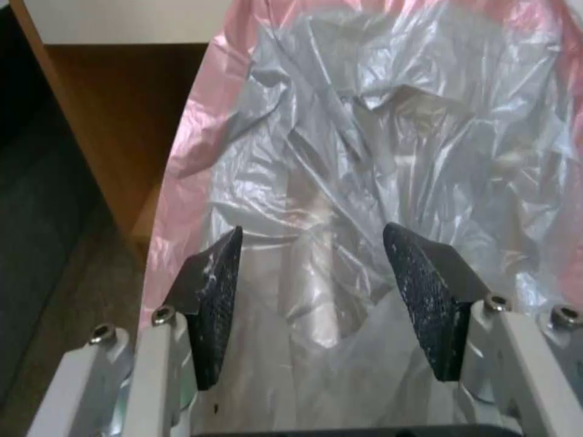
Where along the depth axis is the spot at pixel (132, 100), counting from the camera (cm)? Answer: 42 cm
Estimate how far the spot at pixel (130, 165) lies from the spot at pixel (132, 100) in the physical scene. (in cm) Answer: 7 cm
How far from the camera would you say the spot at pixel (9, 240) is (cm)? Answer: 38 cm
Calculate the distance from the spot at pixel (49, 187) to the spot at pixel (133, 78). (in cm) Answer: 18 cm
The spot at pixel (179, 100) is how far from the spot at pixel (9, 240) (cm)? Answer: 30 cm
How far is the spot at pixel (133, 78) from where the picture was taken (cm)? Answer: 42 cm
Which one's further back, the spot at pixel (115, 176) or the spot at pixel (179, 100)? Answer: The spot at pixel (179, 100)
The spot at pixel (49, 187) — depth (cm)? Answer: 43 cm
